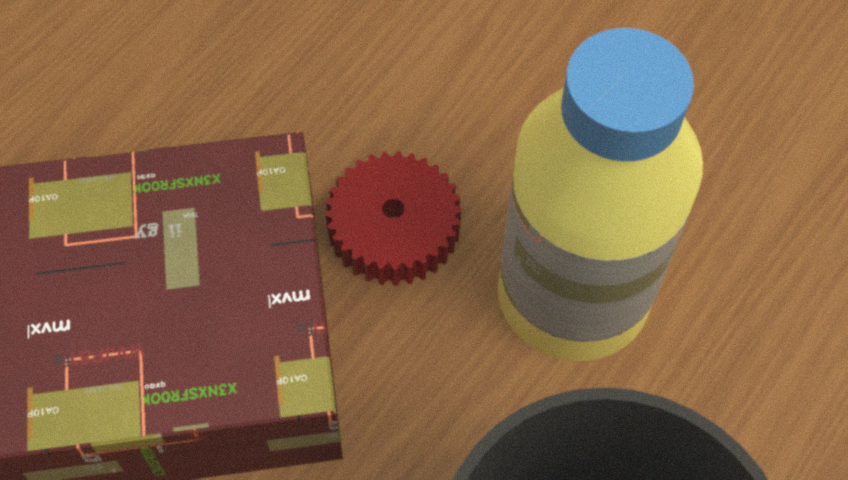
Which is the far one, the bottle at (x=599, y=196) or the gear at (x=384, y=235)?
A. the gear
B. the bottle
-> A. the gear
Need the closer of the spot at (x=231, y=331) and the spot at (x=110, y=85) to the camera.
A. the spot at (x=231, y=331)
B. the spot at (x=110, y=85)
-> A. the spot at (x=231, y=331)
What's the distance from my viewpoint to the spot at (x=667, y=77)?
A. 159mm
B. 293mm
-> B. 293mm
